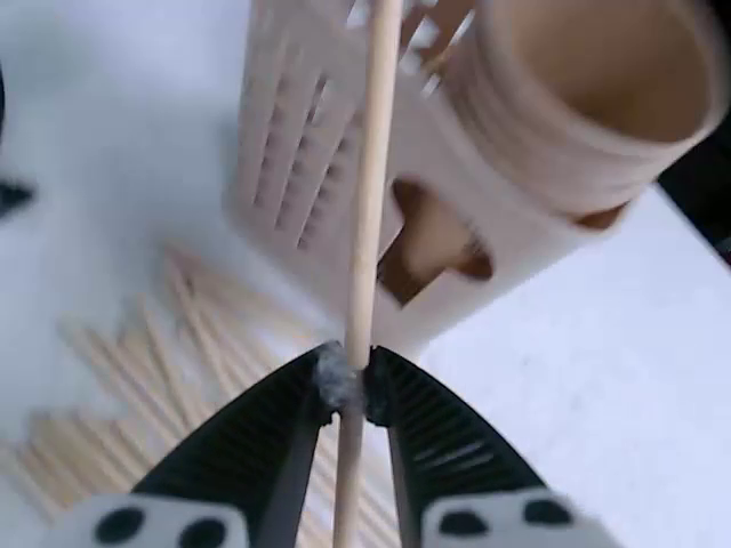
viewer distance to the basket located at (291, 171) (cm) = 21.6
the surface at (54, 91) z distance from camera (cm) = 27.7
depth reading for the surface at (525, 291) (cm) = 33.6
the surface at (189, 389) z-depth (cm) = 25.0
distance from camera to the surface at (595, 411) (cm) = 32.1
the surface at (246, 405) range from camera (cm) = 10.3
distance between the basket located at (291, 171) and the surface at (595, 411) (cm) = 23.9
